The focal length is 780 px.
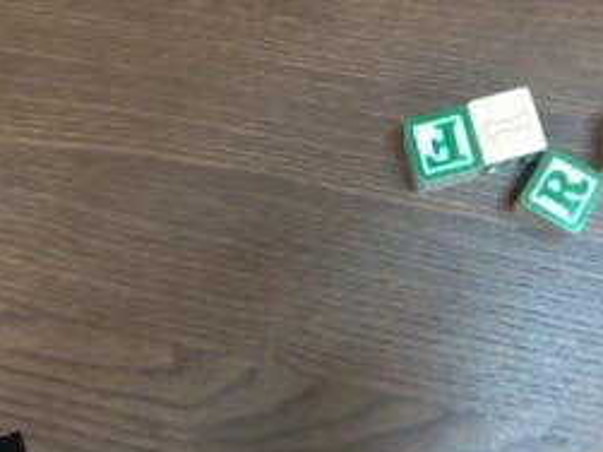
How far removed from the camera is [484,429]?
0.360m

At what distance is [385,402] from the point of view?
36.7 cm

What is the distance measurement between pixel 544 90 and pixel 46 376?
27.8 cm

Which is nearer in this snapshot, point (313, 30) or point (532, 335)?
point (532, 335)

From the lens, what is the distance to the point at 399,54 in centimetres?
39.0

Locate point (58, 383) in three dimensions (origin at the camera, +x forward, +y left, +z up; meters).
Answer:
(0.386, 0.113, -0.074)

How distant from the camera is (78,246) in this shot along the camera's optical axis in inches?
15.51

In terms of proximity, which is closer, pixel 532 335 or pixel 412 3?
pixel 532 335

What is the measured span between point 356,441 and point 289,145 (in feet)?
0.475

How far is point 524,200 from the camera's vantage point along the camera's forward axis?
13.49 inches

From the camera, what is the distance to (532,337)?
0.363m

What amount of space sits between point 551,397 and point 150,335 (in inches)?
7.53

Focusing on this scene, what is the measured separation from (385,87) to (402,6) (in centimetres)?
4.5

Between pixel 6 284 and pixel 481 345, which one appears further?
pixel 6 284

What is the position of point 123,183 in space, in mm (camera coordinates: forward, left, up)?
(396, 87, 21)

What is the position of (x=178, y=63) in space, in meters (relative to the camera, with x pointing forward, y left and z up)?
(0.402, 0.061, 0.083)

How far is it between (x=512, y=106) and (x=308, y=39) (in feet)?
0.368

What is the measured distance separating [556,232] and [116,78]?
0.232 m

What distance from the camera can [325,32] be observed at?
396mm

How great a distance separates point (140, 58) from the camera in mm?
405

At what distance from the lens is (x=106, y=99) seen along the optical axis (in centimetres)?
40.3
